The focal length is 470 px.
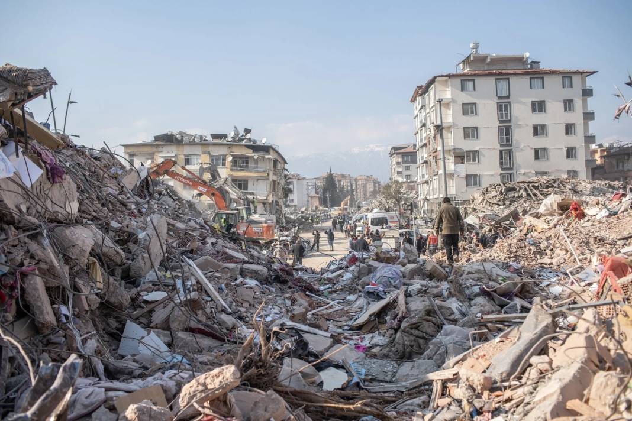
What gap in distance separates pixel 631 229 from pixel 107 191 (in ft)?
40.2

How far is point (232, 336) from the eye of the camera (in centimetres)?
648

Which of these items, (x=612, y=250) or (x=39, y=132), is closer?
(x=39, y=132)

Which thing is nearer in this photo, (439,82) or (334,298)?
(334,298)

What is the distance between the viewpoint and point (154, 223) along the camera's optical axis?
29.1 ft

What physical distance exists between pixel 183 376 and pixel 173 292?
10.1 feet

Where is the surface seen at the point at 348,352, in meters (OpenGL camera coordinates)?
(0.42, -1.86, -6.20)

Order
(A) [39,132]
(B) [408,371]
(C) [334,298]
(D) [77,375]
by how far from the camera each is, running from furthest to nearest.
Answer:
(C) [334,298], (A) [39,132], (B) [408,371], (D) [77,375]

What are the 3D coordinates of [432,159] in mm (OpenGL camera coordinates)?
(11561, 5089, -47000)

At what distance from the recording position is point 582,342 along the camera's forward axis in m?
3.42

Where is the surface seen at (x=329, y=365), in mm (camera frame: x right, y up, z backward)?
(163, -1825, -5555)

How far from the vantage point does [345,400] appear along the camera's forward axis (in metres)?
4.52

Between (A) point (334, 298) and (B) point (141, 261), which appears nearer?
(B) point (141, 261)

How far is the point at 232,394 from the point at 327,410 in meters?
0.93

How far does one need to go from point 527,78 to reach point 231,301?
142ft

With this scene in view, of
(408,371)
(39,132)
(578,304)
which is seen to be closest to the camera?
(578,304)

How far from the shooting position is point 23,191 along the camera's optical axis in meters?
5.78

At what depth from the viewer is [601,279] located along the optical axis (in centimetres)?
485

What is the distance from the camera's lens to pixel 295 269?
13.5 m

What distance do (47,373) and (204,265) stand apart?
20.9 feet

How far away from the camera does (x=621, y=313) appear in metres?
3.75

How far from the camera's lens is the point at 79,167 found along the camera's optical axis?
384 inches

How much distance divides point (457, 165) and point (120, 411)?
4207 cm
